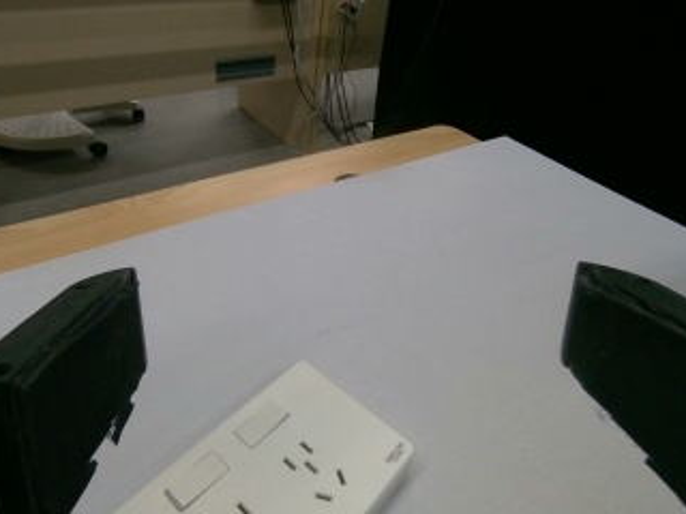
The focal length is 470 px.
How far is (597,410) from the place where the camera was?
32.1cm

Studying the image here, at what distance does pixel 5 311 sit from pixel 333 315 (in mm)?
238

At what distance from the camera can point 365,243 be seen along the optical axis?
43.1 cm

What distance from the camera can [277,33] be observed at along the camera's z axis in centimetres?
147.8

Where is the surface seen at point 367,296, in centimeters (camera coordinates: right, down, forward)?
(1.9, 3.2, 37.6)

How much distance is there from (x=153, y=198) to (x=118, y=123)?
5.564 feet

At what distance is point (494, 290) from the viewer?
1.322 ft

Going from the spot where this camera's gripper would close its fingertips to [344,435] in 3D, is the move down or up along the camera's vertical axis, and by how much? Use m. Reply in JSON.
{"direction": "down", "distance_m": 0.090}

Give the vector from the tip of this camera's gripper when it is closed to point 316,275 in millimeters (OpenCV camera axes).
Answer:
(-23, 8, 275)

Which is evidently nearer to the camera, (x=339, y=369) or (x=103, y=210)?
(x=339, y=369)

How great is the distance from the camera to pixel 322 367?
31.6 cm

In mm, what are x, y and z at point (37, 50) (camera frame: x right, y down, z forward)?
(-781, -530, 1122)

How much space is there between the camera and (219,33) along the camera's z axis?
1.369 m

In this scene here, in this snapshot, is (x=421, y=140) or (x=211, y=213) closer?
(x=211, y=213)

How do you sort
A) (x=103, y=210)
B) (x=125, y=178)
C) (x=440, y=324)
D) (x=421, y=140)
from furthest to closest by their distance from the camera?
(x=125, y=178) > (x=421, y=140) > (x=103, y=210) > (x=440, y=324)

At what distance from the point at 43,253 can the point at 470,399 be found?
0.370 m

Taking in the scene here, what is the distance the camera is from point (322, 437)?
249 millimetres

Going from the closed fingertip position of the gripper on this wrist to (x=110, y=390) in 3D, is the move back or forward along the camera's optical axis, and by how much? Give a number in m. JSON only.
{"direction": "back", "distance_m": 0.039}

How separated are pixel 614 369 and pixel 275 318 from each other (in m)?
0.281

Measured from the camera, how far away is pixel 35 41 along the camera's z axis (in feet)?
3.642

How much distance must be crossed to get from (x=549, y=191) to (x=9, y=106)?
131.3cm

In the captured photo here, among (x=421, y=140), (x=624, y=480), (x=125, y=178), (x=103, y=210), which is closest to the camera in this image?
(x=624, y=480)

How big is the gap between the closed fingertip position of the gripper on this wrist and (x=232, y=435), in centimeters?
16.6

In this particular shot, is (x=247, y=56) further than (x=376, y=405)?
Yes

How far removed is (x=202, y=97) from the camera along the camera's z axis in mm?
2226

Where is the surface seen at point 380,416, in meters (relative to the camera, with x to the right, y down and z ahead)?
(0.023, 0.100, 0.294)

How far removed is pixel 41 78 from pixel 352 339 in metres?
1.272
